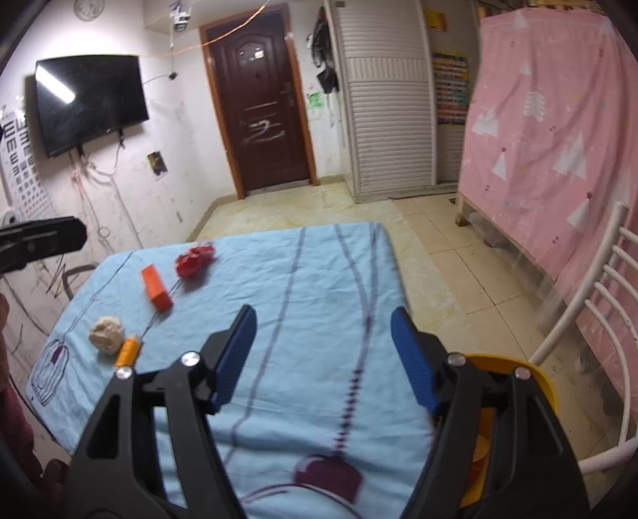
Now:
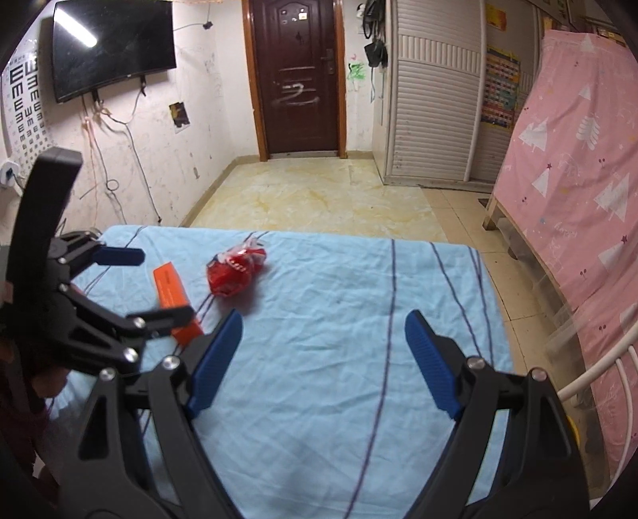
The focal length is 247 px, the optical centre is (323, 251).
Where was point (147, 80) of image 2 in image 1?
[125, 133]
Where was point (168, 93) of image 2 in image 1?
[145, 144]
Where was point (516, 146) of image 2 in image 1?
[471, 139]
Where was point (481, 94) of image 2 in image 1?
[433, 98]
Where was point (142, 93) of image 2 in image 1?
[122, 145]
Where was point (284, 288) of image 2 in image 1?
[226, 268]
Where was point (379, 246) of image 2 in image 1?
[293, 232]
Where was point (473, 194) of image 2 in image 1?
[443, 196]
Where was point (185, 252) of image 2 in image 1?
[165, 260]
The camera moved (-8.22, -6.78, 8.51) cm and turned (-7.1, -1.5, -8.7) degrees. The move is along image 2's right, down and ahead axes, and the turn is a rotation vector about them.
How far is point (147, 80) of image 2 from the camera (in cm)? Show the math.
Same point in image 1: (125, 133)
Lens distortion: too large to triangulate
Estimated depth ≈ 88.3 cm
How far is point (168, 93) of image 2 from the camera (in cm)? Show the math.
Same point in image 1: (145, 144)
Lens distortion: too large to triangulate
Estimated depth ≈ 112.0 cm
